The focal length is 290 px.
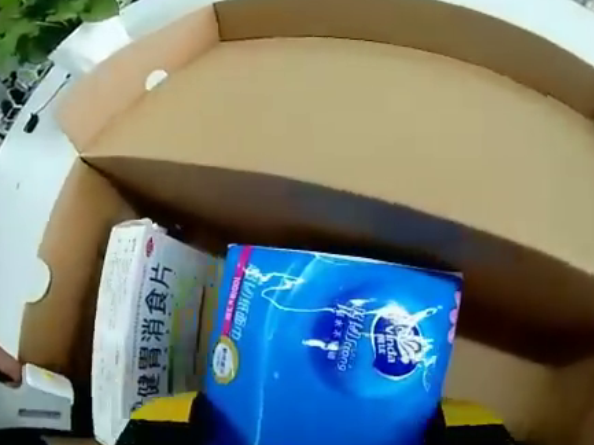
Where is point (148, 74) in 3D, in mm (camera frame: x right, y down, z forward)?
(-97, -102, 156)

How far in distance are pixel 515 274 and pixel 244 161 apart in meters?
0.096

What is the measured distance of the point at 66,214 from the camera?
0.126m

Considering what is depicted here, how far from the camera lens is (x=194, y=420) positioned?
0.256ft

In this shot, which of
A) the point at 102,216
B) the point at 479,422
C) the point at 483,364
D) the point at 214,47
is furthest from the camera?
the point at 214,47

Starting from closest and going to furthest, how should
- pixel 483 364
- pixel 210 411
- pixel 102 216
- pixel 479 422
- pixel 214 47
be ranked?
pixel 479 422 → pixel 210 411 → pixel 483 364 → pixel 102 216 → pixel 214 47

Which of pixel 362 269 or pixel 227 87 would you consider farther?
pixel 227 87

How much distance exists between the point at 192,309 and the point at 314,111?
0.128m

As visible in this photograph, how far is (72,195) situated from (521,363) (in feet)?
0.884

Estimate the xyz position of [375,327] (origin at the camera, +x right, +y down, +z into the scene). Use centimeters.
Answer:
(2.4, 3.2, 8.3)

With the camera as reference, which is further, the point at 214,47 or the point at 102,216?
the point at 214,47

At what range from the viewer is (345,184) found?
0.079m

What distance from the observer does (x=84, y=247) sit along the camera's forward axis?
0.140m

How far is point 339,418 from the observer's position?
77 millimetres

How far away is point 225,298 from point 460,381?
0.414 feet

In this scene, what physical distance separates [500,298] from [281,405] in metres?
0.098

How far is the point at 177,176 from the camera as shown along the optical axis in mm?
111

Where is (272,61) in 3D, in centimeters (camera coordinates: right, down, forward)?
(-1.4, -9.4, 14.9)

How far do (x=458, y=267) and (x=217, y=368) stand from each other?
0.321ft

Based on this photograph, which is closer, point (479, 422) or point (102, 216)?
point (479, 422)

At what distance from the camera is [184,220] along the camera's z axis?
0.586ft

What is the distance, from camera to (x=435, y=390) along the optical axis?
77mm

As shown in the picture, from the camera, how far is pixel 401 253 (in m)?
0.100
